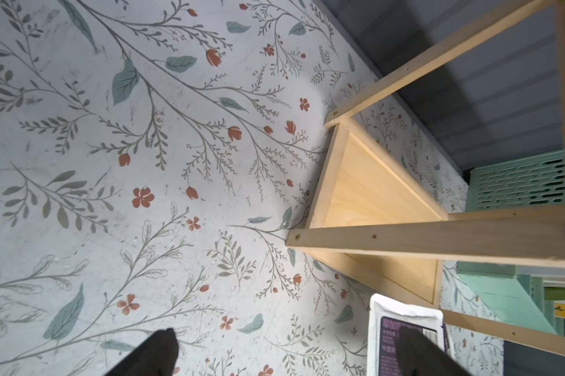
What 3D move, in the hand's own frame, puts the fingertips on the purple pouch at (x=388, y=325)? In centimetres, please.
10.3 cm to the right, 11.0 cm down, 9.3 cm forward
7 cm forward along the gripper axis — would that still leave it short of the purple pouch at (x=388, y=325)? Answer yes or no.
yes
